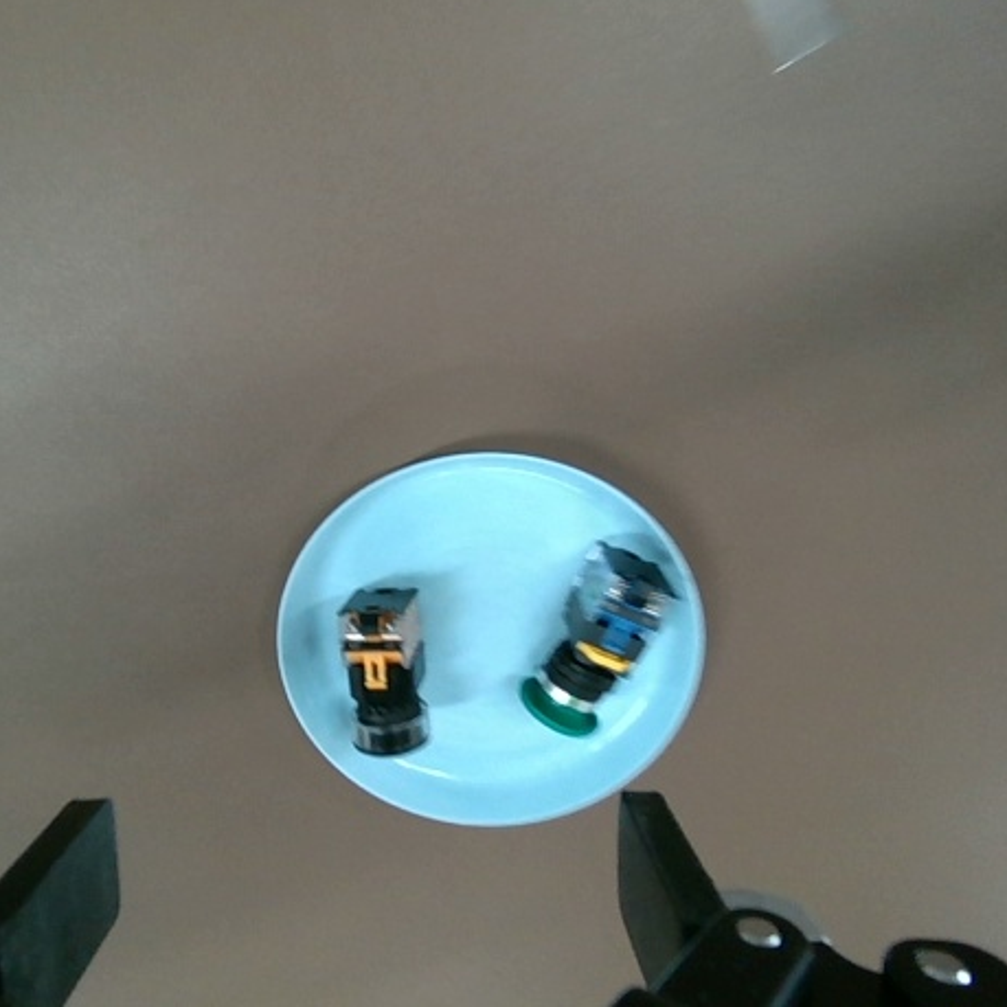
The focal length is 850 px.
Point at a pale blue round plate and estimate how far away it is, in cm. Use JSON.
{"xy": [485, 529], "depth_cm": 37.2}
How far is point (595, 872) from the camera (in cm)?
43.4
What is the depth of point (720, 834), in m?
0.423
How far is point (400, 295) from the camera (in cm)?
34.3
